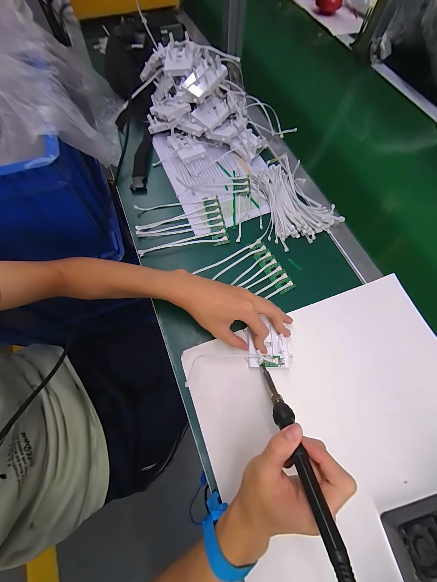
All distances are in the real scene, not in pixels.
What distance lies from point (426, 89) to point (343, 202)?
42.1 cm

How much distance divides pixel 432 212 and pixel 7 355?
1.379m

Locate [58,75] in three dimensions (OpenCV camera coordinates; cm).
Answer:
(-28.4, -38.3, 39.6)

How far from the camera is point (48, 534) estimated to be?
333 mm

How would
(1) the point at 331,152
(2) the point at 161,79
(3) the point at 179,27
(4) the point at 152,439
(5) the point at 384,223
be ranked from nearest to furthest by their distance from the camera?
(4) the point at 152,439 < (2) the point at 161,79 < (3) the point at 179,27 < (1) the point at 331,152 < (5) the point at 384,223

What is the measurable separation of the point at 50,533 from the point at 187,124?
75.4cm

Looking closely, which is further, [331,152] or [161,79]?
[331,152]

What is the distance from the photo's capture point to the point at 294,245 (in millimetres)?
411

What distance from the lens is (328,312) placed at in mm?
395

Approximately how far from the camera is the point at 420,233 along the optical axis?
95.6 centimetres

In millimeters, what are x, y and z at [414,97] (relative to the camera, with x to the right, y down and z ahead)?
(556, -547, 631)

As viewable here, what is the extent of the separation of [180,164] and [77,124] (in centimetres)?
18.6

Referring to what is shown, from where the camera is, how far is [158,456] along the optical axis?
0.461 m

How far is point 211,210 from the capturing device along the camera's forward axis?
0.430 meters

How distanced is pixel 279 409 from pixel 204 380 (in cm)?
10.8

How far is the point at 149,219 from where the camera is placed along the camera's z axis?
16.78 inches

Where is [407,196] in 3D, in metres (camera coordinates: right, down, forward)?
(0.770, -0.385, 0.911)

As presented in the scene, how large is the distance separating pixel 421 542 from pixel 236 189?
56.7 centimetres

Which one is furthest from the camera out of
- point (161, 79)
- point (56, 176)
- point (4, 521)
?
point (161, 79)

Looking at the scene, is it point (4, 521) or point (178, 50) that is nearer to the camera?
point (4, 521)

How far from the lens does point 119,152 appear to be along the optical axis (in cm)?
46.3

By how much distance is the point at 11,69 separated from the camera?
0.341m
